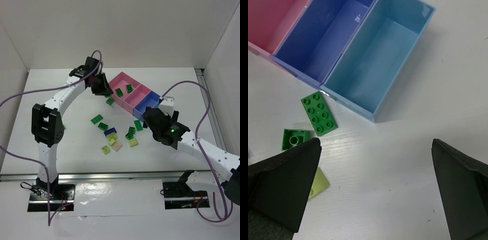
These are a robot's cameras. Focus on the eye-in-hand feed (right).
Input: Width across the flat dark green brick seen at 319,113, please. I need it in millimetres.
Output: Around 34 millimetres, I'd say.
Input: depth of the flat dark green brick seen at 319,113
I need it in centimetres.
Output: About 29.9 centimetres.
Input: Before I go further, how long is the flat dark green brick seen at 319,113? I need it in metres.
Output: I'd say 0.065 metres.
